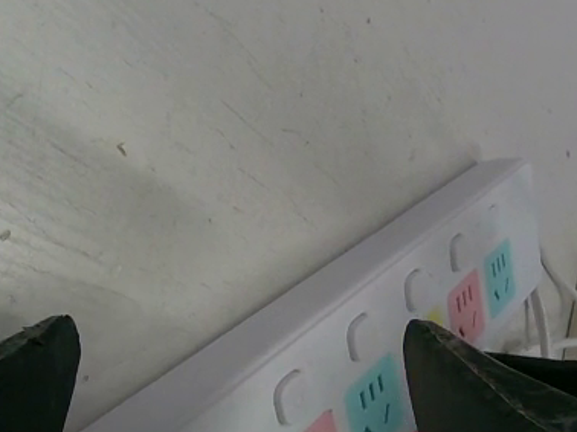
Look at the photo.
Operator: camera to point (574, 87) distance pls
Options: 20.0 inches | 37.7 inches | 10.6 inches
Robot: 20.0 inches
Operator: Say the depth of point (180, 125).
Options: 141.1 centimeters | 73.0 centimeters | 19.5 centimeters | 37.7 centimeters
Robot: 19.5 centimeters
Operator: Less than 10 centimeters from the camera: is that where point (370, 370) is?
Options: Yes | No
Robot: No
